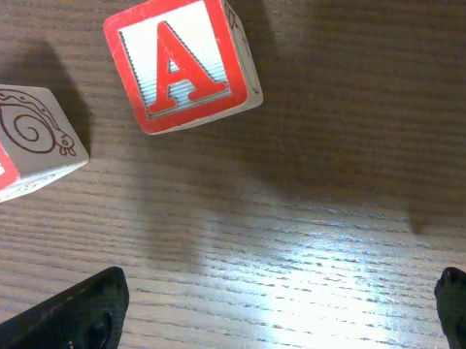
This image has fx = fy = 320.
how far should the hand go to the side and up or down to be in front of the cube seen at column 183, row 62
a. left 2cm; down 6cm b. right 2cm; up 6cm c. left 2cm; up 6cm d. right 2cm; down 6cm
=> c
